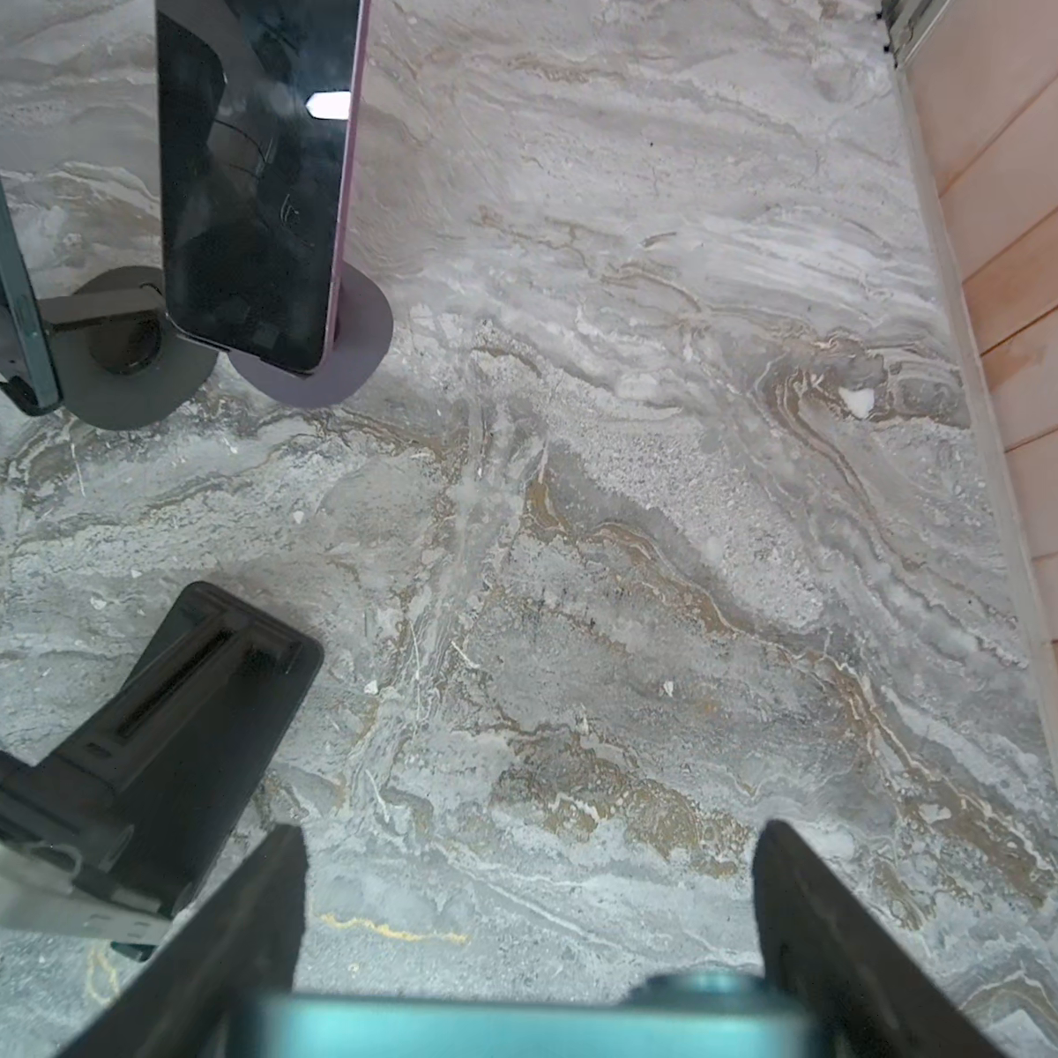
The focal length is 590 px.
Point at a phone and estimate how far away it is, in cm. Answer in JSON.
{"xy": [259, 63], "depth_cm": 20.4}
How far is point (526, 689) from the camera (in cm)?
28.1
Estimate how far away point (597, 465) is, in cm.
31.4
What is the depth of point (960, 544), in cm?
32.6
